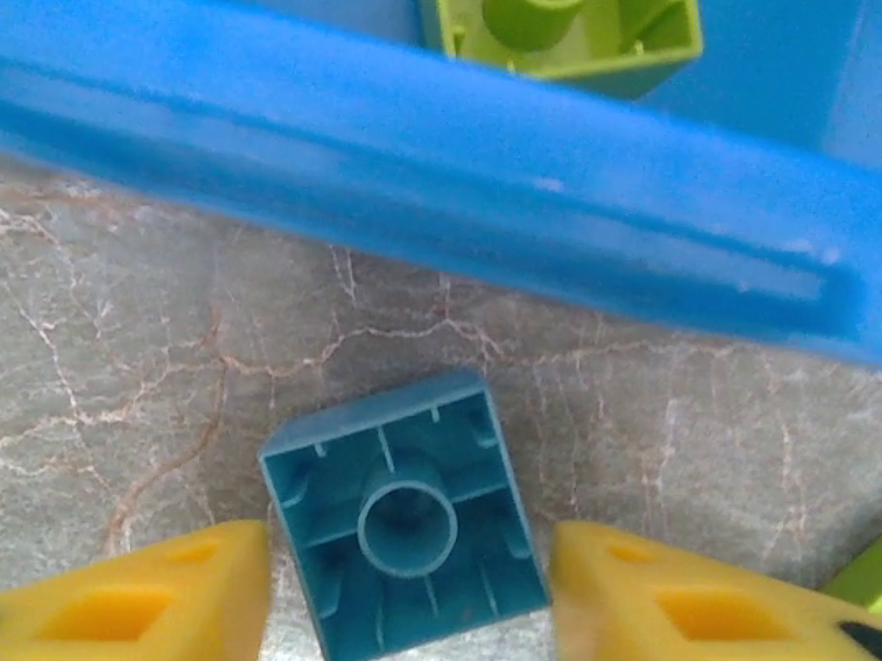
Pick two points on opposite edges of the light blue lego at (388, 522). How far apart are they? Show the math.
True span ≈ 3.1 cm
Edge pixels: (294, 551), (514, 484)
Span in pixels = √((514 − 294)² + (551 − 484)²) = 230 px
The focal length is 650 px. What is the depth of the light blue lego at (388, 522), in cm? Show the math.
Depth = focal length × true span / span in pixels = 650 × 3.1 / 230 = 8.8 cm
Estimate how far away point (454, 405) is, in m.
0.10
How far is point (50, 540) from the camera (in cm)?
10.9
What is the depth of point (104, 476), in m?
0.11
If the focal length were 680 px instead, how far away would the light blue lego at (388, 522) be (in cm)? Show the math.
Depth = focal length × true span / span in pixels = 680 × 3.1 / 230 = 9.2 cm
